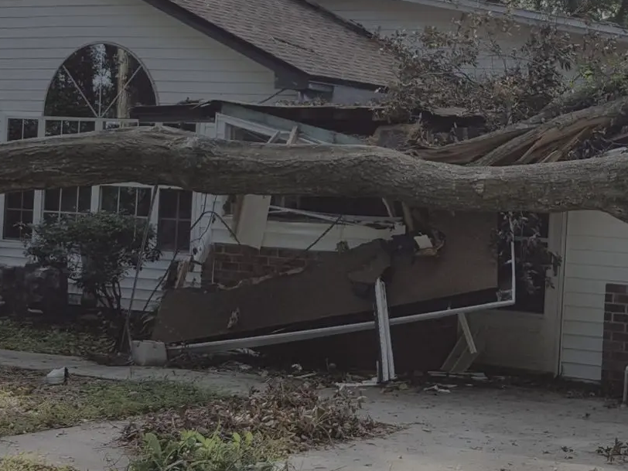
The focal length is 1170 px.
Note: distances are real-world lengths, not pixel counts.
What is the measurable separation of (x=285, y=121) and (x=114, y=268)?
377 centimetres

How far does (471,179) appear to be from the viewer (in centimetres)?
830

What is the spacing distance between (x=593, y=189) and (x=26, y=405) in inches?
171

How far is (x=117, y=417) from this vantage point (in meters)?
8.54

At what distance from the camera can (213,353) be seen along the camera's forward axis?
11425 mm

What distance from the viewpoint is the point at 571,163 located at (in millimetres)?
8133

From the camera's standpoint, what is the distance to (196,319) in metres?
10.8

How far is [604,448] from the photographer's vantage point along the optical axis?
7.67m

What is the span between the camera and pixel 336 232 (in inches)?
447

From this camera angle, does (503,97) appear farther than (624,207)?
Yes

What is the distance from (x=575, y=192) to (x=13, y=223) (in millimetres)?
9489

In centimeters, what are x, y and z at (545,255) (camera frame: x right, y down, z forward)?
(212, 19, 1058)

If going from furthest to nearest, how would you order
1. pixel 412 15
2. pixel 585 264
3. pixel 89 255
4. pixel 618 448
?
pixel 412 15
pixel 89 255
pixel 585 264
pixel 618 448

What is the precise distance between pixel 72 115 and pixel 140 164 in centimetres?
723

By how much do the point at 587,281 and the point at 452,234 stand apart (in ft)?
4.89

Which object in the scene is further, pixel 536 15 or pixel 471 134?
pixel 536 15

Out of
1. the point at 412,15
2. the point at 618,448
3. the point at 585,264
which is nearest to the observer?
the point at 618,448

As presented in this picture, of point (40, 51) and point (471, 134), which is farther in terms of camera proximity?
point (40, 51)

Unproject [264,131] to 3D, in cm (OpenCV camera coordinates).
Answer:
(-44, -94, 1080)

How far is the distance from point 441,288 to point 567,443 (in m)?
2.44

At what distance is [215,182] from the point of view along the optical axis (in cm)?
824

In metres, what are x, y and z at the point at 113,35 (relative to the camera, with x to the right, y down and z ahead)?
(-2.40, -2.41, 14.63)

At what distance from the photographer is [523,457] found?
7.43 meters
